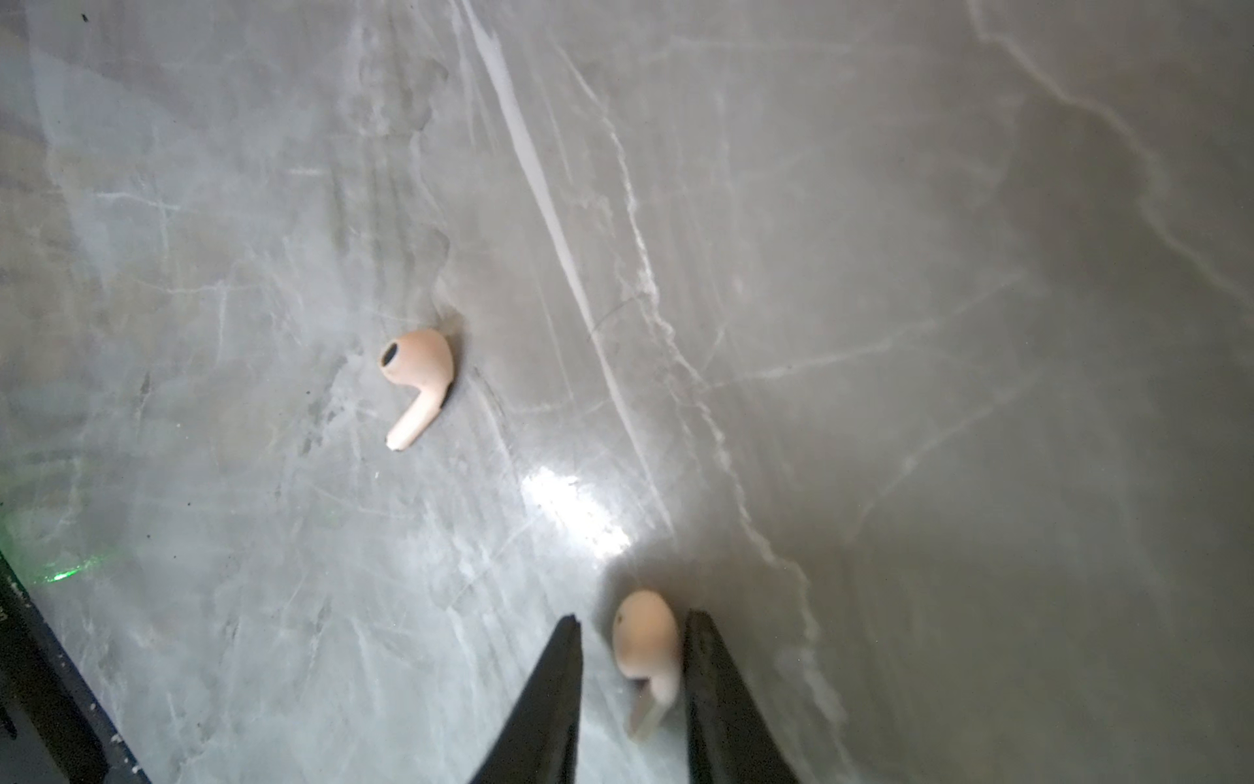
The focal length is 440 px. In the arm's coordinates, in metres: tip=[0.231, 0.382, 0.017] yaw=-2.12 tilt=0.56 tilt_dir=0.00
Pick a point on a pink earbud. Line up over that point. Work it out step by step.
Pink earbud: at (644, 638)
Going straight down, the gripper lands at: (626, 641)
Offset right in the image ≈ 0.005 m
Offset up in the image ≈ 0.002 m
Image right, in the arm's axes = (cos(yaw), sin(yaw)) = (cos(-2.12), sin(-2.12)) = (-0.522, -0.853)
Image up, in the arm's axes = (-sin(yaw), cos(yaw)) = (0.853, -0.522)
Move = offset right · image right + offset up · image up = 0.005 · (-0.522, -0.853) + 0.002 · (0.853, -0.522) = (-0.001, -0.005) m
New position = tip + move = (0.231, 0.382) + (-0.001, -0.005) = (0.230, 0.377) m
Distance to move = √((-0.001)² + (-0.005)²) = 0.005 m
Lined up already (within 0.02 m)? 0.005 < 0.02, so yes
